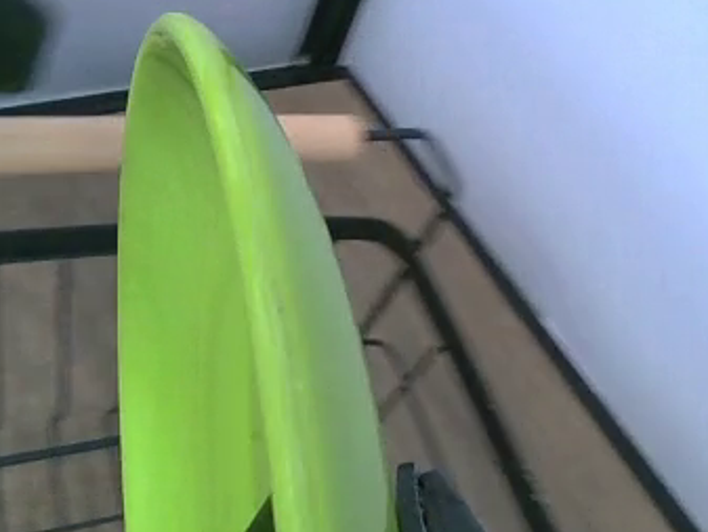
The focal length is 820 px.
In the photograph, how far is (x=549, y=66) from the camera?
1.735 feet

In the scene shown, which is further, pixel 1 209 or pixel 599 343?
pixel 599 343

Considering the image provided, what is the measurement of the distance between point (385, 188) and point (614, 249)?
169 millimetres

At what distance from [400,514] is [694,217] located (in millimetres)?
439

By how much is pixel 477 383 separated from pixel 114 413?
199mm

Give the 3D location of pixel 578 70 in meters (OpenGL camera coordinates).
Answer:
(0.142, 0.123, -0.511)

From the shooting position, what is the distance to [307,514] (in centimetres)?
6.4

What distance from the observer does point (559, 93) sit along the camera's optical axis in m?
0.529

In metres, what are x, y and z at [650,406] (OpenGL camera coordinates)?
(0.191, -0.090, -0.533)

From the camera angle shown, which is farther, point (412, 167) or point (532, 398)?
point (412, 167)

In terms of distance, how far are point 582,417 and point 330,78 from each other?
13.82 inches

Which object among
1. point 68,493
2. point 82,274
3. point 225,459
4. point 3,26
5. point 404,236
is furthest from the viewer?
point 82,274

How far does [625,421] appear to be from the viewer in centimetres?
55.3

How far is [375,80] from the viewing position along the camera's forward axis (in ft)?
2.227

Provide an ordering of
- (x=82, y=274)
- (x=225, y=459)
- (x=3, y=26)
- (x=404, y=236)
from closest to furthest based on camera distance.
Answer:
(x=3, y=26) → (x=225, y=459) → (x=404, y=236) → (x=82, y=274)

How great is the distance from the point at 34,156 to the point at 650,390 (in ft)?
1.342

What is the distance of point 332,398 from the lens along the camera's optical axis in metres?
0.069

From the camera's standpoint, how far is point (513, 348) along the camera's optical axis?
0.548 m

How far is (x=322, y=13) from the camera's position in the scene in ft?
2.197

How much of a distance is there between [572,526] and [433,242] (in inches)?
8.19

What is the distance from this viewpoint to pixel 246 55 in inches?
26.44

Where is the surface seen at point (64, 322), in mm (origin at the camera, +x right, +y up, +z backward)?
(-159, -31, -450)

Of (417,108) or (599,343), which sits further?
(417,108)
